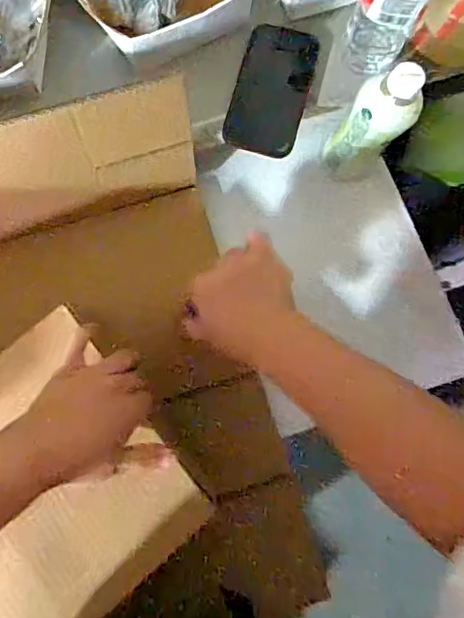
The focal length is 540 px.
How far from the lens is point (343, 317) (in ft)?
2.212

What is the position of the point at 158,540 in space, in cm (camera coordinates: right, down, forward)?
(-6.5, 18.8, 52.4)

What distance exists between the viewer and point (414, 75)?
486 millimetres

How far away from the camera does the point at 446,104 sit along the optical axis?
691 millimetres

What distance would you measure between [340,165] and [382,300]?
0.171m

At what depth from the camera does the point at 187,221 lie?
680mm

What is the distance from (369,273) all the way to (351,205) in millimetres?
85

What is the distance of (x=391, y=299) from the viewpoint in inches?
27.01

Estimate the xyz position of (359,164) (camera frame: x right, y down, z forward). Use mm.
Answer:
(159, -185, 671)

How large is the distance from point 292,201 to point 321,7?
0.792 ft

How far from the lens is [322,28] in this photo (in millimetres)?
617

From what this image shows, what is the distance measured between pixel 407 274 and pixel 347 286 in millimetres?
78

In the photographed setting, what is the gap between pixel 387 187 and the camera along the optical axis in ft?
2.228

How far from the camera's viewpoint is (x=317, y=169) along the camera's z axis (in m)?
0.679

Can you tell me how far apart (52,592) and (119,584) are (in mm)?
60

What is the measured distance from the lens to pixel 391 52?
0.587m

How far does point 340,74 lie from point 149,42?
0.777ft

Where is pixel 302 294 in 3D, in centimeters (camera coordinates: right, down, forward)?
(8.5, -2.6, 69.2)
